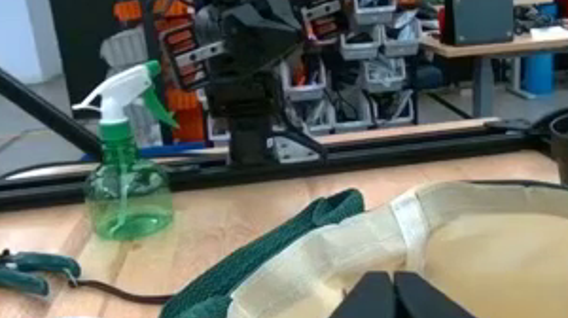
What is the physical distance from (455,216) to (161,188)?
0.433 metres

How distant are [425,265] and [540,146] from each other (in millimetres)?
582

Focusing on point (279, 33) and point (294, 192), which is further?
point (294, 192)

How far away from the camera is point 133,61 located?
2722 millimetres

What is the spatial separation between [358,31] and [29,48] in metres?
3.586

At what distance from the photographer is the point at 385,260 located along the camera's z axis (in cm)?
23.7

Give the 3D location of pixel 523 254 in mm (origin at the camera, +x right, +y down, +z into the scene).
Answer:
(96, 38, 237)

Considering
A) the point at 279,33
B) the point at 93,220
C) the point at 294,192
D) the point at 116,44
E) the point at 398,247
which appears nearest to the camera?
the point at 398,247

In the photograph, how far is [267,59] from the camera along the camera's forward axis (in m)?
0.552

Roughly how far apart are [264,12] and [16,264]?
32.2 centimetres

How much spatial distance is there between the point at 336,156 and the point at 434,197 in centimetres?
50.5

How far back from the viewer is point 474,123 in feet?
2.946

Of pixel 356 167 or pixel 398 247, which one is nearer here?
pixel 398 247

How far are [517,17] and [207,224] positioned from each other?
2.250 metres

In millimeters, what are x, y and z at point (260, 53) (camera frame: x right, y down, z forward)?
(-20, -92, 554)

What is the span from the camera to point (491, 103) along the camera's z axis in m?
2.692

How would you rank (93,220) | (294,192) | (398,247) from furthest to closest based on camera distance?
1. (294,192)
2. (93,220)
3. (398,247)

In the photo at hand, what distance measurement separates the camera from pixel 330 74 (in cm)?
236.8

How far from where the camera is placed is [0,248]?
0.640 m

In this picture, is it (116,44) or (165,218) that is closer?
(165,218)

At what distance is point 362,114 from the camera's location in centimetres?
238.7

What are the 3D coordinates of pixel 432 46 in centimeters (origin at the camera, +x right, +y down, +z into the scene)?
(55.4, -41.5, 226.4)

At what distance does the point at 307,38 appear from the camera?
2.037 ft
